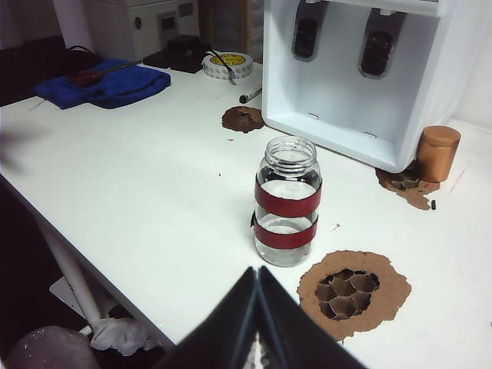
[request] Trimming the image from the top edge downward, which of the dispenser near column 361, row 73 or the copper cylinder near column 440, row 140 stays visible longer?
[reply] the copper cylinder
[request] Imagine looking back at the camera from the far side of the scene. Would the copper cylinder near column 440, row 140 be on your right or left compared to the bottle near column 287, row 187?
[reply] left
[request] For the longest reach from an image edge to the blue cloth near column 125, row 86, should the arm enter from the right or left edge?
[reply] right
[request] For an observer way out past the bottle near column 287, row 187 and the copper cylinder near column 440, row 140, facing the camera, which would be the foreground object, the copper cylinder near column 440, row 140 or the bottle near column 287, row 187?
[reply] the copper cylinder
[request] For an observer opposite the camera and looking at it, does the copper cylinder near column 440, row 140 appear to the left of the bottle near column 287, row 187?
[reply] yes
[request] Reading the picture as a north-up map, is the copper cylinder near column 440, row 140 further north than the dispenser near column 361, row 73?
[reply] no
